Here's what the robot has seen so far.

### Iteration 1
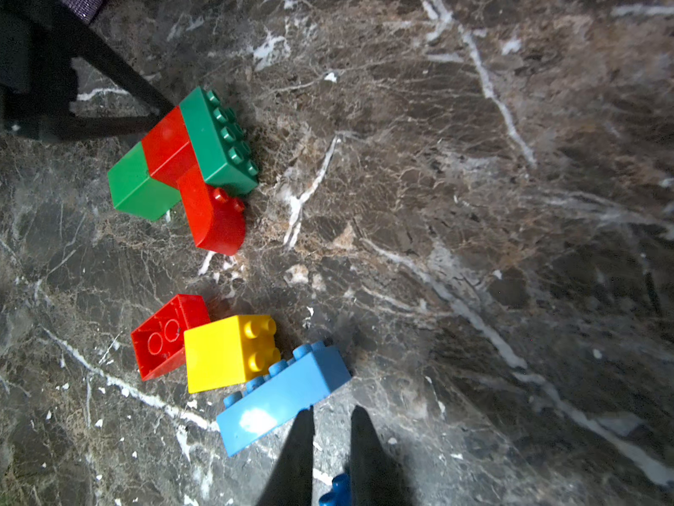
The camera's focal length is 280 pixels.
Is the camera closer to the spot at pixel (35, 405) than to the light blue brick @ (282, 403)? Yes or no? no
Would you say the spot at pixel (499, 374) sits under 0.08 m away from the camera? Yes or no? no
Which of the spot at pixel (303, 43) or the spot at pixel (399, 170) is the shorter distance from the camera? the spot at pixel (399, 170)
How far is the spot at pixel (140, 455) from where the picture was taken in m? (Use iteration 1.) around 0.193 m
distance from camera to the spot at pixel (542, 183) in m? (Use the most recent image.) around 0.137 m

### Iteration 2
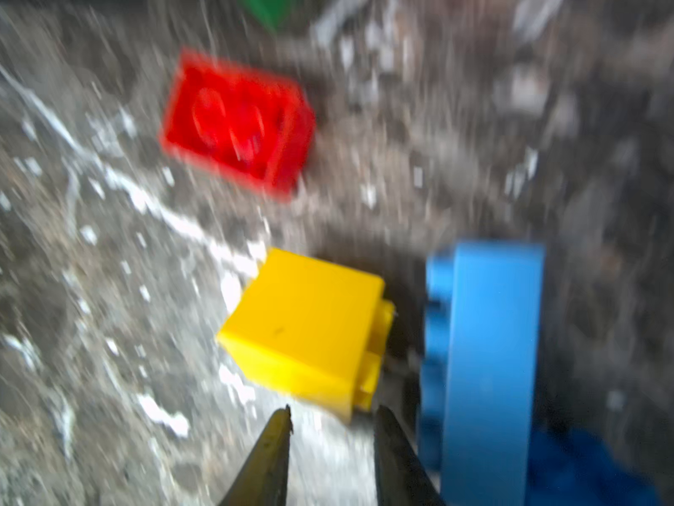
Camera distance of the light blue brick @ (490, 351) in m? around 0.071 m

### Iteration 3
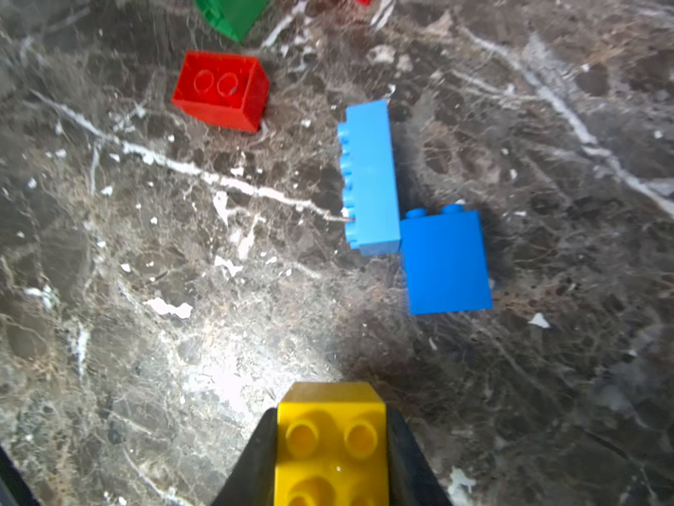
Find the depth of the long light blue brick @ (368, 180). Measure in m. around 0.132 m
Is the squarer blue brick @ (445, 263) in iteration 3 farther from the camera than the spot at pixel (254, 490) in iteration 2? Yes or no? yes
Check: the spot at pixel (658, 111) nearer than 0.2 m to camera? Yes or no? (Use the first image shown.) yes
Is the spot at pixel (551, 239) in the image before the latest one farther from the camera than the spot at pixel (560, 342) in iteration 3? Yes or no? no
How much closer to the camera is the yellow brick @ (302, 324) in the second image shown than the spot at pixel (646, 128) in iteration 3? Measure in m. 0.071 m
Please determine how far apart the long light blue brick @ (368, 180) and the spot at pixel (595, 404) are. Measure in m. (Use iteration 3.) around 0.140 m
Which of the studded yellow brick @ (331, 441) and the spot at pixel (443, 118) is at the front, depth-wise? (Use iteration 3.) the studded yellow brick @ (331, 441)
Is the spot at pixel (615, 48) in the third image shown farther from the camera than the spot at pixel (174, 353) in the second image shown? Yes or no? yes
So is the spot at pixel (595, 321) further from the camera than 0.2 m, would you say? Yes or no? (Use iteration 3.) no
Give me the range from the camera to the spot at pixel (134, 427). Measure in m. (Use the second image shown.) around 0.136 m
